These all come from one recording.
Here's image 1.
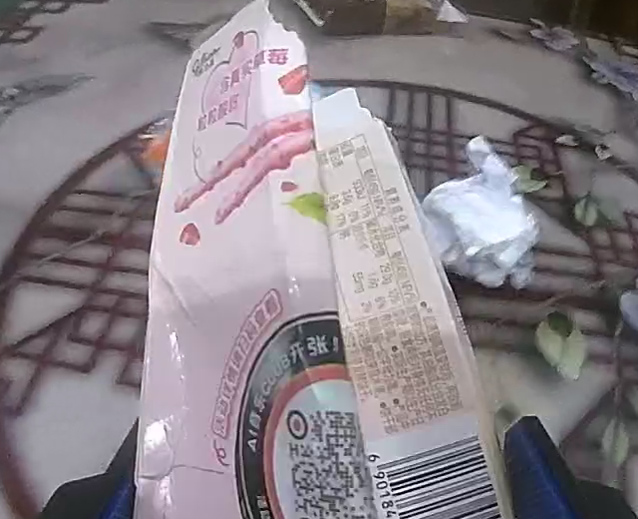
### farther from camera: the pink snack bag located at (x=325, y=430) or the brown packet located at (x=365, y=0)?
The brown packet.

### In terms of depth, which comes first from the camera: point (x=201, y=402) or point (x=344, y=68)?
Point (x=201, y=402).

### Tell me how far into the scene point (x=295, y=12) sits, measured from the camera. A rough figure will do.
~57cm.

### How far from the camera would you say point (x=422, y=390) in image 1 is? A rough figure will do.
~9cm.

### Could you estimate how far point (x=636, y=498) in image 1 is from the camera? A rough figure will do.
~22cm.

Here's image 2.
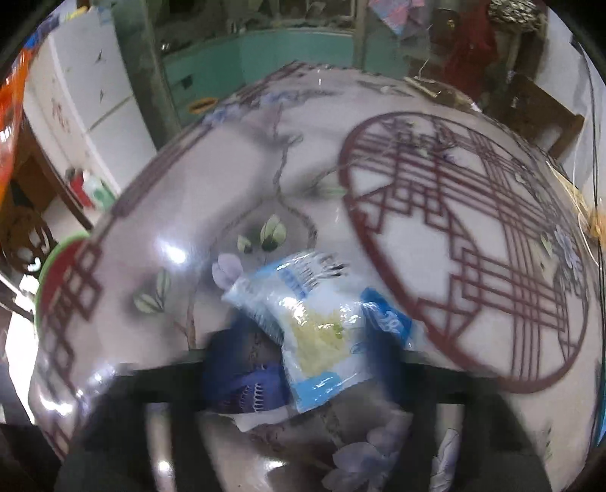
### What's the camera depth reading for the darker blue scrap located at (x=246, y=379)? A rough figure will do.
~12cm.

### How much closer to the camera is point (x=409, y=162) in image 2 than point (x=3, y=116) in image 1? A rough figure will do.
19cm.

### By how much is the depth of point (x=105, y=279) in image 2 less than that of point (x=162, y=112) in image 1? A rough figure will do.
27cm.

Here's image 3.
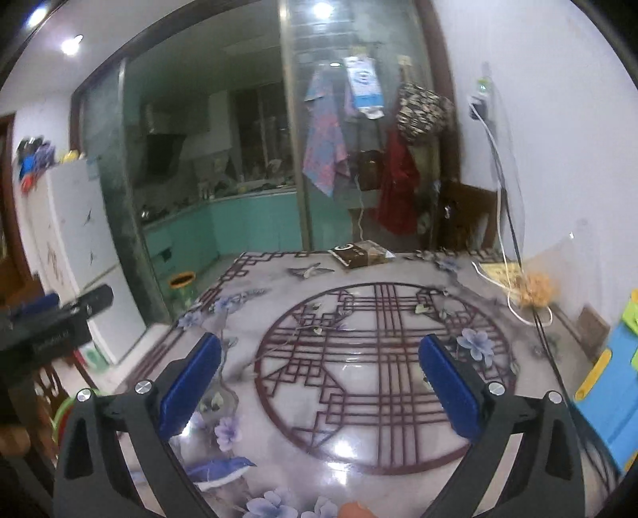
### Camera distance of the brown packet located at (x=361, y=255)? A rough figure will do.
~64cm.

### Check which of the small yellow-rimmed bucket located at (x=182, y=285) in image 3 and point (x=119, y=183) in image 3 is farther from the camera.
The small yellow-rimmed bucket located at (x=182, y=285) in image 3.

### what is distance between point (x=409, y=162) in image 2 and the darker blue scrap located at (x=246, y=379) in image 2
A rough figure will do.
~26cm.

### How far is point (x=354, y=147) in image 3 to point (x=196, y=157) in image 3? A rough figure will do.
~289cm.

